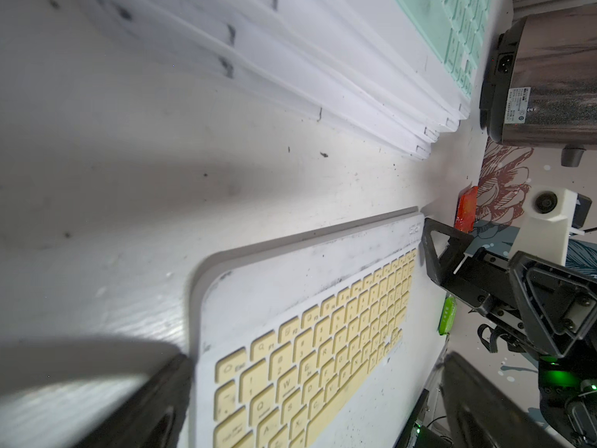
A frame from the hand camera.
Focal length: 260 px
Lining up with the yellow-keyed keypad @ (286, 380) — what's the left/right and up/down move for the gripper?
0.6 inches to the left, then 1.8 inches down

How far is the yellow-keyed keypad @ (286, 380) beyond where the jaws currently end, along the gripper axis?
0.9 inches

